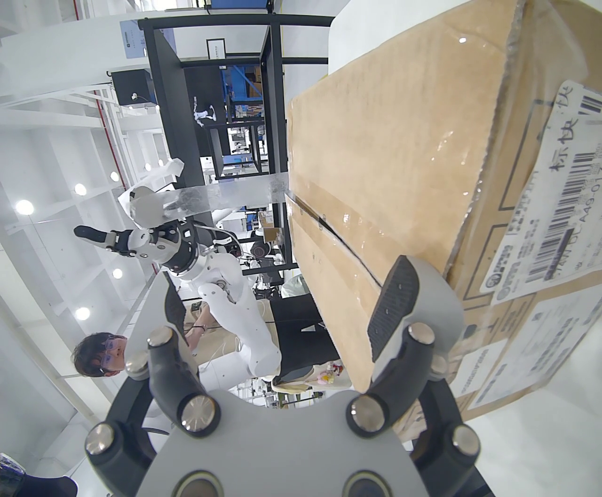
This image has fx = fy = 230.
The distance from the camera to the surface at x=194, y=143 is 86 cm.
The depth gap between the surface at x=195, y=275 and the farther surface at x=75, y=202 is 322 cm.
The z-distance from the camera to the surface at x=352, y=340 is 19 cm.
As the crow flies, the surface at x=352, y=340 to the surface at x=195, y=275 is 32 cm.
